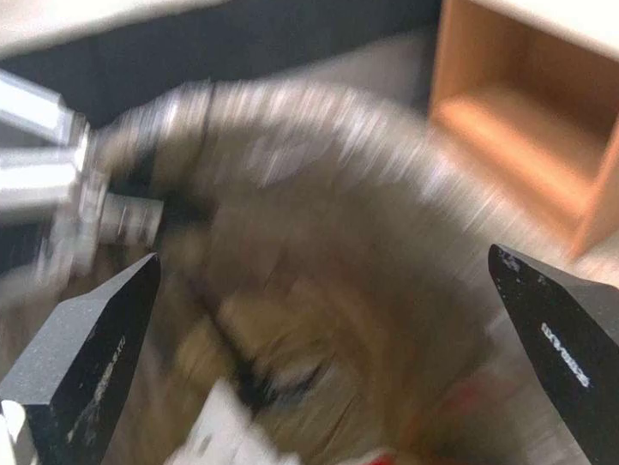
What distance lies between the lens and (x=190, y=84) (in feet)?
2.244

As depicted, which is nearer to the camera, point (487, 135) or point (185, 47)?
point (185, 47)

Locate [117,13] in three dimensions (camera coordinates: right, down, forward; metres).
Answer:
(-0.272, -0.233, 0.587)

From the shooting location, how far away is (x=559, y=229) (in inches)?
30.68

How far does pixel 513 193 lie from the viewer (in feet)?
2.755

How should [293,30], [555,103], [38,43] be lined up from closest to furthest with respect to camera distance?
[38,43], [293,30], [555,103]

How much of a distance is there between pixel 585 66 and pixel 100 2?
0.953 meters

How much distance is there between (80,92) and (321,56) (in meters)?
0.418

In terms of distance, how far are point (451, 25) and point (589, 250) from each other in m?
0.423

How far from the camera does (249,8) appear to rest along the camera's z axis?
67.6 cm

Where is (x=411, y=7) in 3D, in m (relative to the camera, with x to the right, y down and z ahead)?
(0.204, -0.340, 0.863)

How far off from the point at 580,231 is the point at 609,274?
74 mm

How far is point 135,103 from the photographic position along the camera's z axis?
64.8cm

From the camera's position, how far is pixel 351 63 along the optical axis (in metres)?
0.887

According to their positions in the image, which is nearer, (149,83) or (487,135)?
(149,83)

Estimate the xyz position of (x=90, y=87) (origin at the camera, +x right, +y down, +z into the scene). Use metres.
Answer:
(-0.324, -0.161, 0.606)

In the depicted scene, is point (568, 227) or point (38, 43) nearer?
point (38, 43)

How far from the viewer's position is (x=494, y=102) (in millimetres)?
975

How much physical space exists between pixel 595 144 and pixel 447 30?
1.126 feet

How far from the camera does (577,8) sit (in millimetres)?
651

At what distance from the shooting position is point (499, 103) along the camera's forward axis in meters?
0.974

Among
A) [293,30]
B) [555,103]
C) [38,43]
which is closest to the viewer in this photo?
[38,43]

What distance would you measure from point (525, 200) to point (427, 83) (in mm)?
322
